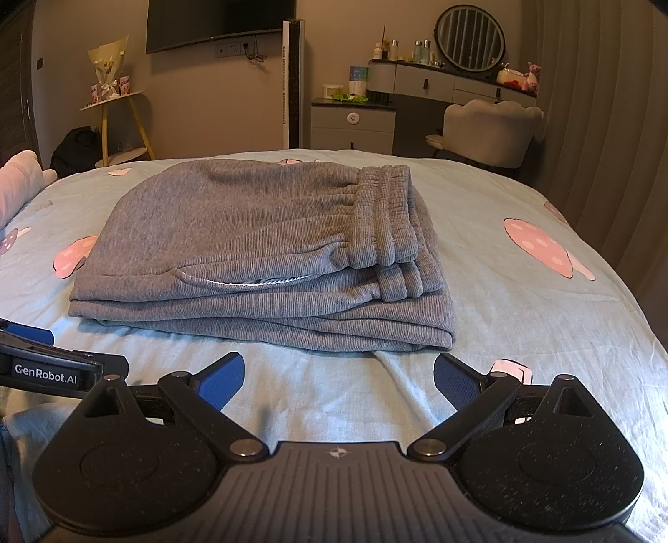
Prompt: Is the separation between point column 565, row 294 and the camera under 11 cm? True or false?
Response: False.

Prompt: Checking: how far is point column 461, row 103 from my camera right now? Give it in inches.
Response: Its depth is about 46.8 in.

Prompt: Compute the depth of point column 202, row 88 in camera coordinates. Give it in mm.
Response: Point column 202, row 88 sits about 1493 mm away.

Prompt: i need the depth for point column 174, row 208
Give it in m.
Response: I'd estimate 0.288 m.

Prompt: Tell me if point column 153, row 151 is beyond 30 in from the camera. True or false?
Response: True.

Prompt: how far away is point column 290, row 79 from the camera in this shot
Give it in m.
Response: Depth: 1.316 m.

